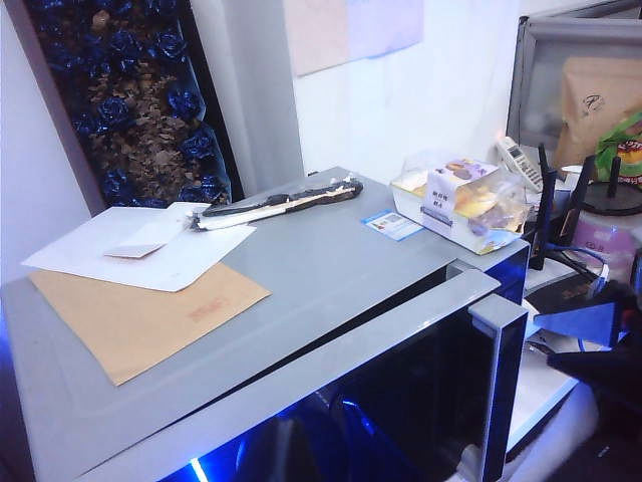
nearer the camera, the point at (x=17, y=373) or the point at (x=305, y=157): The point at (x=17, y=373).
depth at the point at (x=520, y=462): 29.2 in.
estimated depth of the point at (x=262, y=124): 32.7 in.
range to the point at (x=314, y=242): 19.3 in.
